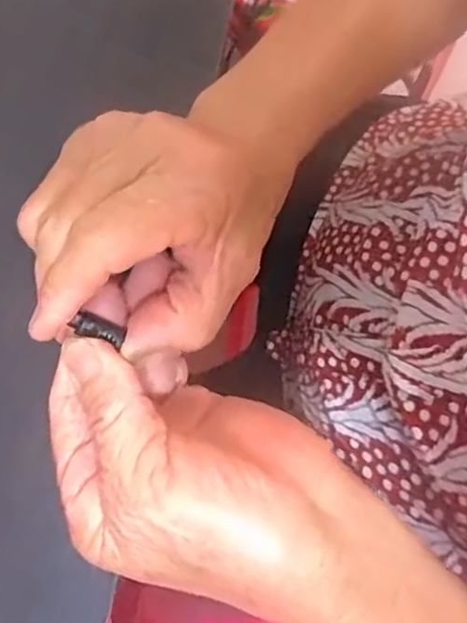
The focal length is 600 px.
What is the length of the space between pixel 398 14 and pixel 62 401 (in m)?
0.222

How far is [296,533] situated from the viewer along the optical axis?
0.199m

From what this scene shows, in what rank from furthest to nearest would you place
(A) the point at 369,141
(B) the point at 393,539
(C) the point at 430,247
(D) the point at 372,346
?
(A) the point at 369,141 > (D) the point at 372,346 > (C) the point at 430,247 > (B) the point at 393,539

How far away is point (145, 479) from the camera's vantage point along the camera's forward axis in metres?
0.194

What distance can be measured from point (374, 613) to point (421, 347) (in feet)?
0.415

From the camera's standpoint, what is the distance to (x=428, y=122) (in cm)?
42.2

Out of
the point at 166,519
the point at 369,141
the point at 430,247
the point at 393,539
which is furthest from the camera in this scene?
the point at 369,141

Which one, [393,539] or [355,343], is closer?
[393,539]

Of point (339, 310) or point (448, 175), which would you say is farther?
point (339, 310)

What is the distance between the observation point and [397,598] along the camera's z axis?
0.222m

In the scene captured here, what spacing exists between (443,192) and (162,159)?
0.630 ft

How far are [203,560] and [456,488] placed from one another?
0.155 meters

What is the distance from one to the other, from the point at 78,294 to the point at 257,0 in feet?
1.990

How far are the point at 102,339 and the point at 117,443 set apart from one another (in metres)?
0.035

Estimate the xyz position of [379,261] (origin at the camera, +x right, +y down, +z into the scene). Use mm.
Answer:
(79, -30, 342)

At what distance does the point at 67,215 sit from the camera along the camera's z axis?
19.1 centimetres

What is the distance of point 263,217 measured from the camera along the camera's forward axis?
0.721 feet

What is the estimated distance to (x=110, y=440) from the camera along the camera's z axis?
201 mm

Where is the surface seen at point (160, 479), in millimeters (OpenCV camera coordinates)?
(-23, 49, 195)

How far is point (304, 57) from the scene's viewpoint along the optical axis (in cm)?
25.2

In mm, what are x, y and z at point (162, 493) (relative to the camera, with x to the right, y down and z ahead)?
(-22, 52, 194)

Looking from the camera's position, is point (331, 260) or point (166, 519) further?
point (331, 260)

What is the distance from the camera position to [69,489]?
0.210 m
